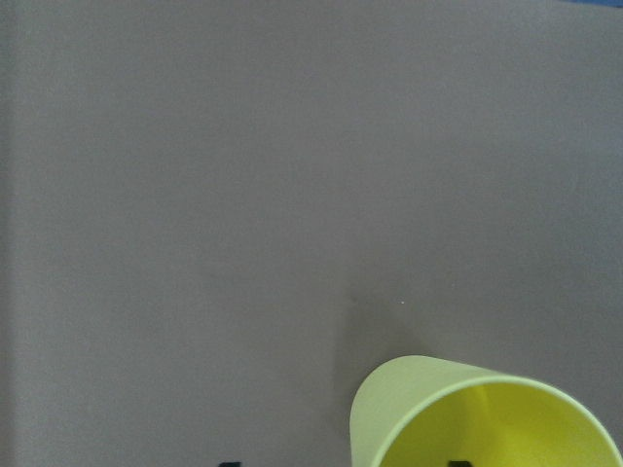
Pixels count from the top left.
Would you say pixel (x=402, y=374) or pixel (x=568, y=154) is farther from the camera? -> pixel (x=568, y=154)
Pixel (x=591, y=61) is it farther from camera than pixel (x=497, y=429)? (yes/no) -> yes
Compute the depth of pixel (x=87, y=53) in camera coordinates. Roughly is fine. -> ~203mm
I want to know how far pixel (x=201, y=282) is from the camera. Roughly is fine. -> ~200mm
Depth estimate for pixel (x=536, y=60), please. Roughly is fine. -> ~218mm
